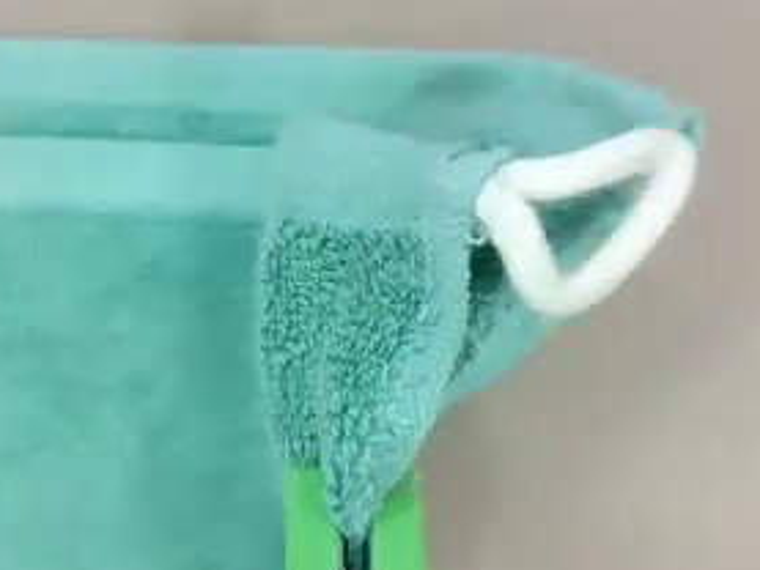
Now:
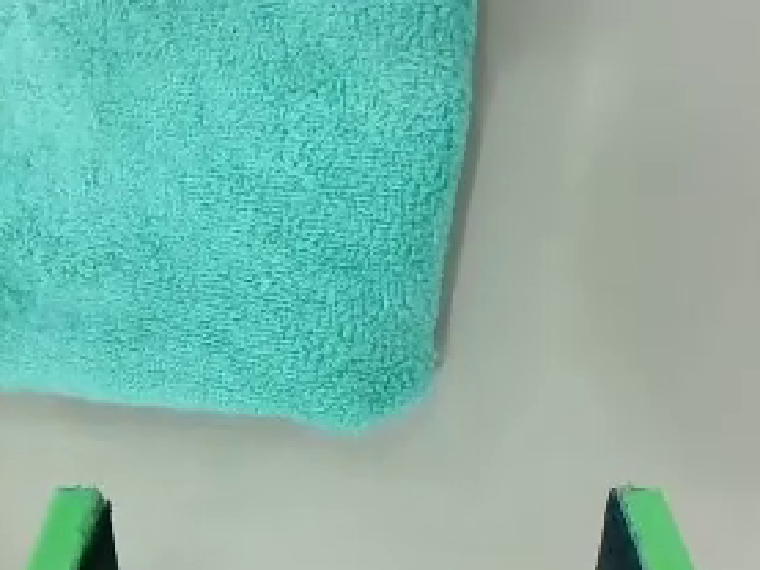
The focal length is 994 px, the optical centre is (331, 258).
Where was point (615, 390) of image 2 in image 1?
out of view
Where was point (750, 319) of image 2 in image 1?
[497, 524]
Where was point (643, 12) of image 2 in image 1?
hidden
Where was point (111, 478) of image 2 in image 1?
out of view
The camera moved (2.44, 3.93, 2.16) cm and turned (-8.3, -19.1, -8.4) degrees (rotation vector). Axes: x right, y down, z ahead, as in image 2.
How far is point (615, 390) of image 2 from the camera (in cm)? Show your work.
Match in image 1: out of view, so can't triangulate
Depth ≈ 27.7 cm
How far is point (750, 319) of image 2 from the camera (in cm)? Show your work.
Match in image 1: (497, 524)
Lens distortion: too large to triangulate
Depth ≈ 26.2 cm
